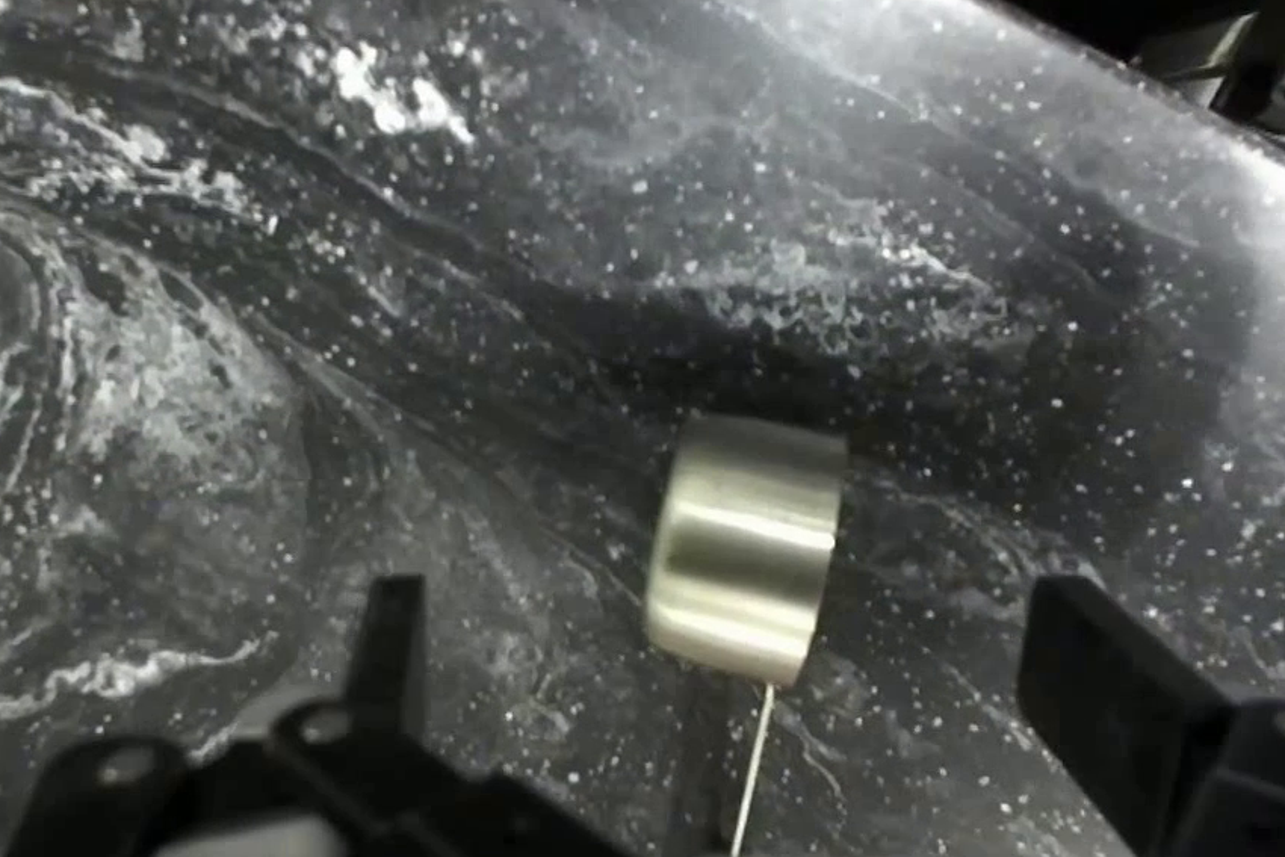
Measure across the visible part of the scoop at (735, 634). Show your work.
True size ≈ 2.5 cm
Opposite edges: (645, 614), (807, 651)
Size in pixels = √((807 − 645)² + (651 − 614)²) = 166 px
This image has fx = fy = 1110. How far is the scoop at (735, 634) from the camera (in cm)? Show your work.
Distance = focal length × true size ÷ size in pixels = 1110 × 2.5 ÷ 166 = 16.7 cm
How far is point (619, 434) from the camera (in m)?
0.203
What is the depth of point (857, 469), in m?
0.195
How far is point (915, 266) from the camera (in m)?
0.184
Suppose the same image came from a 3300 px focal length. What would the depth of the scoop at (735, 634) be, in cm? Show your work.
Distance = focal length × true size ÷ size in pixels = 3300 × 2.5 ÷ 166 = 49.7 cm
